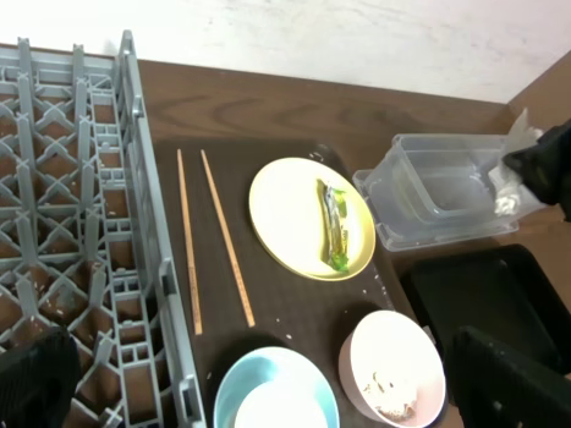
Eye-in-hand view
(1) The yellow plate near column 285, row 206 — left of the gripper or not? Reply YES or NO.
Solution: NO
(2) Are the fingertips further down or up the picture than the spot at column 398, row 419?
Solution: up
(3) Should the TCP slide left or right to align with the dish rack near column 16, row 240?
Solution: left
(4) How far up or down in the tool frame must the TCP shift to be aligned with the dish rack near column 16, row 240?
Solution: down: 0.122 m
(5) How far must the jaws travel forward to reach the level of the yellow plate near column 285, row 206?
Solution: 0.411 m
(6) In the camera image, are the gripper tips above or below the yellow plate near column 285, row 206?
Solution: below
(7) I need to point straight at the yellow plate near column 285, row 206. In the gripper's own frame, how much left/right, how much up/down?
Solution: right: 0.037 m / down: 0.160 m
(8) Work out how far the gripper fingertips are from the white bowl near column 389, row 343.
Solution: 0.415 m
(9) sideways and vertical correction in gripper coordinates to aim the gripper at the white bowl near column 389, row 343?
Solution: right: 0.153 m / down: 0.271 m
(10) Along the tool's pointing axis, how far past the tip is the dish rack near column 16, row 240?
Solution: 0.255 m
